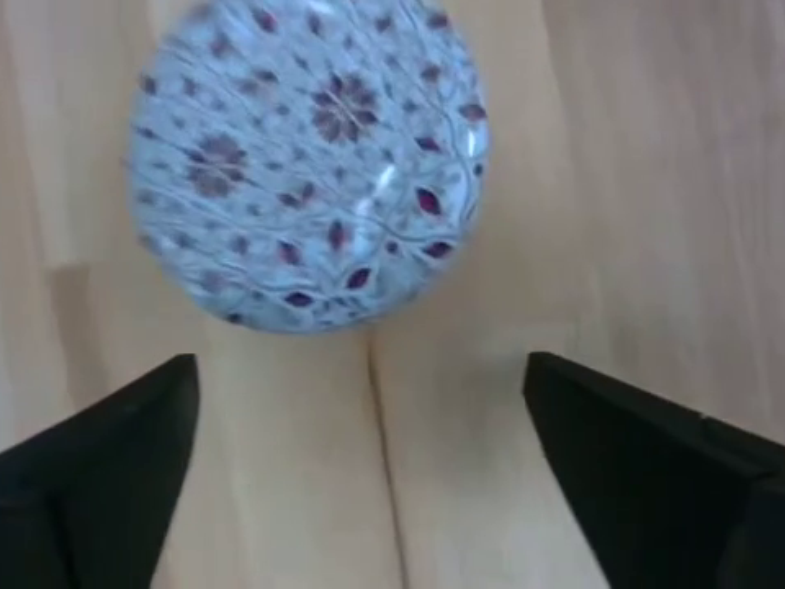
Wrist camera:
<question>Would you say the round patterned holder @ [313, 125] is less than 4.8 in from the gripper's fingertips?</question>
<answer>yes</answer>
